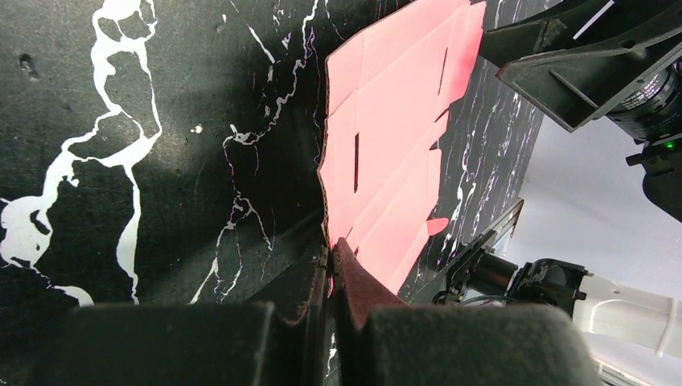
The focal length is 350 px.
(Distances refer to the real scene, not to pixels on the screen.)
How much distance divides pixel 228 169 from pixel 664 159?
372mm

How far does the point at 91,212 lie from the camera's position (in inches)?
4.17

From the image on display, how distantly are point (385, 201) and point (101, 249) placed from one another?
0.524 feet

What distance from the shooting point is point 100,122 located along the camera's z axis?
0.100 m

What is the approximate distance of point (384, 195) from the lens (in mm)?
222

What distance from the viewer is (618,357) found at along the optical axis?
649mm

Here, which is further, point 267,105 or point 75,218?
point 267,105

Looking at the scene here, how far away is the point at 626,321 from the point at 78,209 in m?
0.538

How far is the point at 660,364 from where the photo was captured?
0.615 meters

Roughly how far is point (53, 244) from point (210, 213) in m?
0.051

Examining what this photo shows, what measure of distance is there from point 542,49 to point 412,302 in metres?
0.273

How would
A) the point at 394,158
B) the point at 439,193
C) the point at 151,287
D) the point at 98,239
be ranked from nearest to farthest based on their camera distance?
the point at 98,239, the point at 151,287, the point at 394,158, the point at 439,193

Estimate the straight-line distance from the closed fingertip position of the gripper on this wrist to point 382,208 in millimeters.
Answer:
84

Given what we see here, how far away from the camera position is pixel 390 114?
191 millimetres

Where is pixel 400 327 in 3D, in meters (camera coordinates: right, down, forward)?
(0.006, 0.012, 0.032)

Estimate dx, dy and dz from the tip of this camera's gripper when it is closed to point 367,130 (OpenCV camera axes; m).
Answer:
(0.019, -0.050, 0.022)

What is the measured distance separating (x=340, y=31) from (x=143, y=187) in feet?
0.366

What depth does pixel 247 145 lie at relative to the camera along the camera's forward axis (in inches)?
5.66

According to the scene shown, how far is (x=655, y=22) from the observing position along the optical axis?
230 millimetres

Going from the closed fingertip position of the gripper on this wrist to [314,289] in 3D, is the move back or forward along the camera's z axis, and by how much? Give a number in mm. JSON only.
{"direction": "back", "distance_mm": 65}

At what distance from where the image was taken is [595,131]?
632 mm

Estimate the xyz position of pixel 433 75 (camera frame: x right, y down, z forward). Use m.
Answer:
(0.066, -0.081, 0.232)

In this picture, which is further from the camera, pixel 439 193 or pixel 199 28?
pixel 439 193

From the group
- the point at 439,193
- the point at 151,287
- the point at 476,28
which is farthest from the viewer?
the point at 439,193

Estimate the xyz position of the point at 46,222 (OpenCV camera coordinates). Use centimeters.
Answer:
(-8.2, 0.7, 9.8)

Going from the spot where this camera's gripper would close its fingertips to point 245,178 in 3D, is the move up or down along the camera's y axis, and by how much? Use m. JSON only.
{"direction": "up", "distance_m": 0.025}
